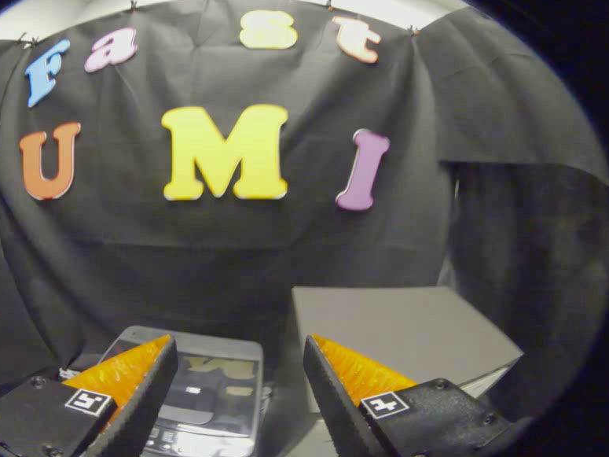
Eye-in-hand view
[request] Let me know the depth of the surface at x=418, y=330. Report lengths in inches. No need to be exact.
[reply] About 12 inches
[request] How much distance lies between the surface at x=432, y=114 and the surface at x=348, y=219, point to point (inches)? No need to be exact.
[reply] About 22 inches
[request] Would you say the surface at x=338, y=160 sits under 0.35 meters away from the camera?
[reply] Nope
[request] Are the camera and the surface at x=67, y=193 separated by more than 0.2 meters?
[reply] Yep
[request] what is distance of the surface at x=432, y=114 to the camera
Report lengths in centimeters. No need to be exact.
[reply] About 73 centimeters
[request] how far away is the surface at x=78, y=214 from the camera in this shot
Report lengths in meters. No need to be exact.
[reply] About 0.57 meters
